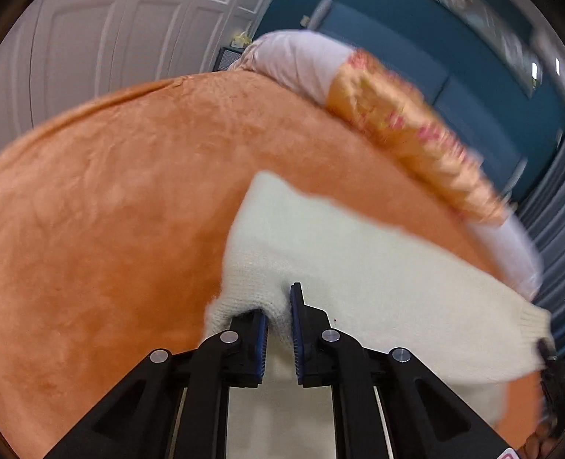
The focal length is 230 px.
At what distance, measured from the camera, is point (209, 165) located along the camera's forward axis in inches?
9.57

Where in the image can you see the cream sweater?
[354, 267]

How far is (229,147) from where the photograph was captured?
0.930ft

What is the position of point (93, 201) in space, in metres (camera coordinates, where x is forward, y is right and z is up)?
(0.149, -0.166, 0.027)

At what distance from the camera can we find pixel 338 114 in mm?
634

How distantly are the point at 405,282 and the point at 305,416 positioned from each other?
185 mm

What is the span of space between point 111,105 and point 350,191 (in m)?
0.402

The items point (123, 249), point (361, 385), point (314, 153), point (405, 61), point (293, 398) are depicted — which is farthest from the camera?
point (405, 61)

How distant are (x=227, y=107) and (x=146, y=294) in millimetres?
358

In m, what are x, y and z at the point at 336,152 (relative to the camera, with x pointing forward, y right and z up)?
(0.433, 0.108, 0.155)

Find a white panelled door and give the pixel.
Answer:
(114, 35)

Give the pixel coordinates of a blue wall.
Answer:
(446, 53)

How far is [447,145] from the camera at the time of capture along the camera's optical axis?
531 millimetres

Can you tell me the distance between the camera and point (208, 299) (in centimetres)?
15.1

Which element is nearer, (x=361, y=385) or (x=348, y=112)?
(x=361, y=385)

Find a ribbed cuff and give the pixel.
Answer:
[531,320]

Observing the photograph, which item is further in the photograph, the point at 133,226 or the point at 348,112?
the point at 348,112

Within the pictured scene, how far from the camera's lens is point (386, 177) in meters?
0.477

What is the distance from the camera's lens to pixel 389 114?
0.565m

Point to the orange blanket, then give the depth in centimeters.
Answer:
[114,208], 15.6 centimeters

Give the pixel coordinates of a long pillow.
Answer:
[391, 109]

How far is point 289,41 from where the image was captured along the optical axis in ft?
1.853

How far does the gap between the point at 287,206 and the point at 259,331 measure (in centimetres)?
16.1
